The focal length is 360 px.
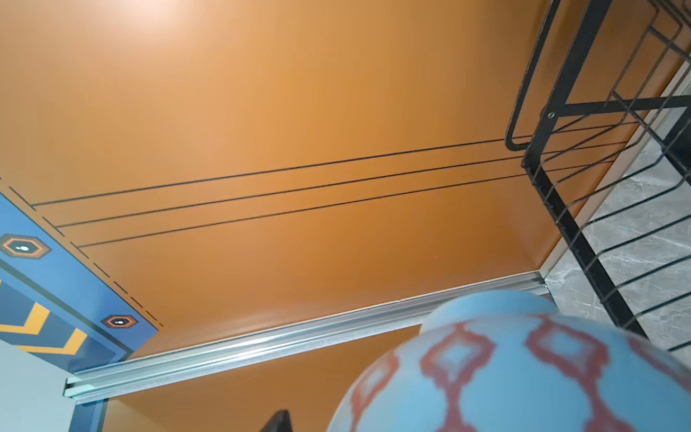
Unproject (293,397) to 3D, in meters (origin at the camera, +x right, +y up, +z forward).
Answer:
(-0.092, -0.324, 0.692)

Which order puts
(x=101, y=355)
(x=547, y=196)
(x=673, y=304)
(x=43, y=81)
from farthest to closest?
(x=101, y=355)
(x=673, y=304)
(x=43, y=81)
(x=547, y=196)

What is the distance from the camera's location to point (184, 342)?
2.334 feet

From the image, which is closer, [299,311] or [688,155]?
[688,155]

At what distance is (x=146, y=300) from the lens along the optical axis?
0.590m

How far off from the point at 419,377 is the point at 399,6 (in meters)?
0.322

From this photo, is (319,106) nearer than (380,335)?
Yes

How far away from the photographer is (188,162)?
41.1 centimetres

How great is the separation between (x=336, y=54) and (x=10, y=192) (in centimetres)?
34.9

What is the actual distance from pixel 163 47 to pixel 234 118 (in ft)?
0.259

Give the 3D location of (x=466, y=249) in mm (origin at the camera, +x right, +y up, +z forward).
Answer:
(232, -60, 645)

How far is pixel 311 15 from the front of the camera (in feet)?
1.031

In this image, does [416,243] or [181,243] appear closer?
[181,243]

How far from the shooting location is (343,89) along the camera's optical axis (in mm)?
369

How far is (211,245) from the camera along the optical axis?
0.518m

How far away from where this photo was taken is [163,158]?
0.404 m

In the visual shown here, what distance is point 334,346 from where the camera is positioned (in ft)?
2.442

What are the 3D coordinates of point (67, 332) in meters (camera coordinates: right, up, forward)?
(-0.420, -0.170, 0.617)

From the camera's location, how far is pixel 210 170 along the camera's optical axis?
0.423 metres

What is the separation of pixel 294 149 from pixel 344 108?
0.073 meters

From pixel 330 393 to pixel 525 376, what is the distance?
69.9cm

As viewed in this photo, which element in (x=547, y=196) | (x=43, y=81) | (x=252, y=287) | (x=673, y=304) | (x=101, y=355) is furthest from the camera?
(x=101, y=355)

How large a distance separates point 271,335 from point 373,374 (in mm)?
695
